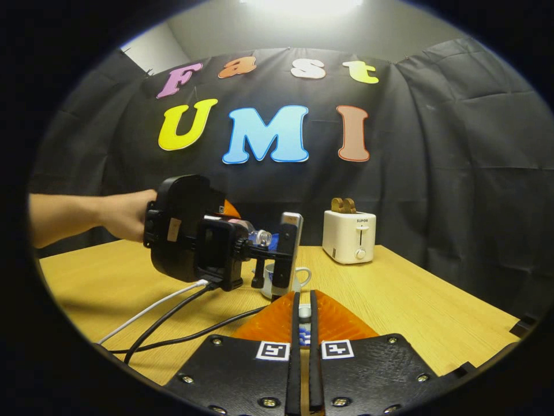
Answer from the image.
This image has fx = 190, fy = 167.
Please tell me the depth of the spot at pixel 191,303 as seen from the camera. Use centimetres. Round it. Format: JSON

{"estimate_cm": 28}

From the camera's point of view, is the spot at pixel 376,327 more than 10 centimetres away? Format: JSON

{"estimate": true}

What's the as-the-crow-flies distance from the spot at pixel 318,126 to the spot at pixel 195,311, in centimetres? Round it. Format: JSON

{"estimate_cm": 82}

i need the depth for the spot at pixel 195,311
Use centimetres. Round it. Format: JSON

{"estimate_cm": 25}

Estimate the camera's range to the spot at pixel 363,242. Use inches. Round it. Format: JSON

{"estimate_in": 19}

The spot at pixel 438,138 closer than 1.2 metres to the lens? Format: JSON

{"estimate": true}

